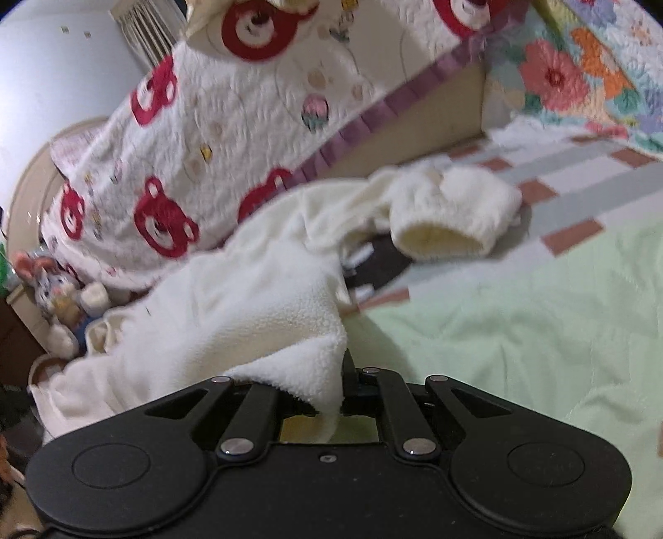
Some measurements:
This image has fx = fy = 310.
Say which is more distant from the camera: the spot at column 325, row 484 or the spot at column 407, row 408.
Answer:
the spot at column 407, row 408
Say which is more distant from the camera: the spot at column 346, row 451 or the spot at column 363, row 386.
Answer:
the spot at column 363, row 386
Say which is more distant from the camera: the spot at column 383, row 397 or the spot at column 106, row 74.
Answer:
the spot at column 106, row 74
the depth at the spot at column 502, row 410? [cm]
Answer:
6.8 cm
Find the distance between the spot at column 502, row 410 and the spot at column 383, row 397. [cm]
Answer:
3.3 cm
Report the point-to-point distance between the spot at column 407, row 408 and the spot at column 325, row 484. [cm]
Answer:
3.3 cm
